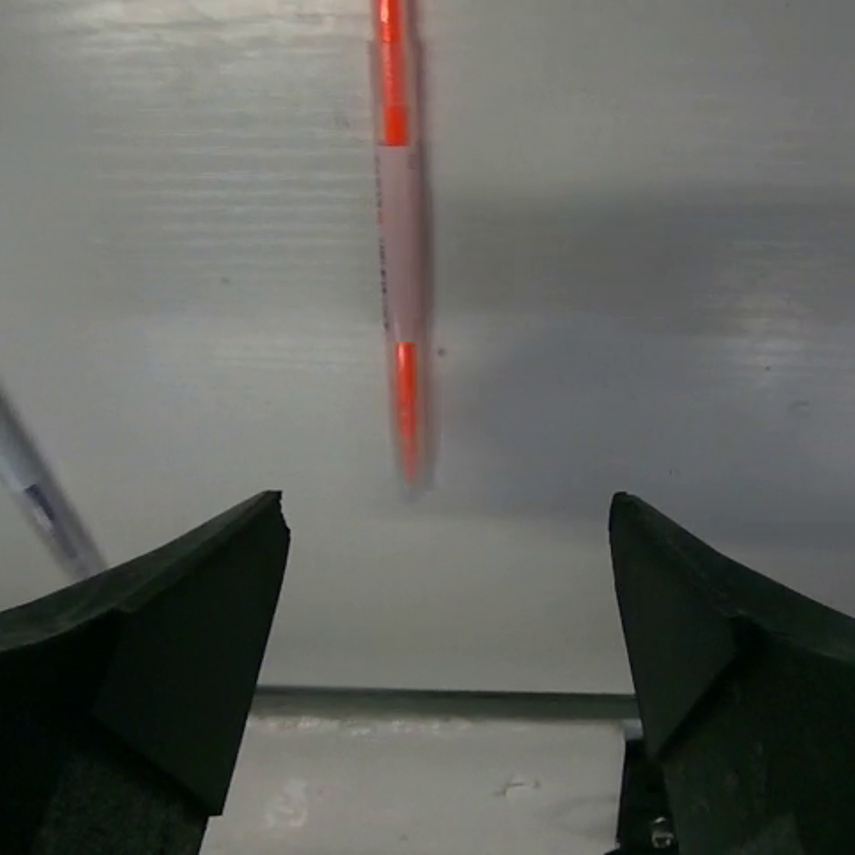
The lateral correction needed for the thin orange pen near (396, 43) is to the left.
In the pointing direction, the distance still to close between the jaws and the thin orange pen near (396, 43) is 8.2 centimeters.
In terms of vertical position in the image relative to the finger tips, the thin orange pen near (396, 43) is further up.
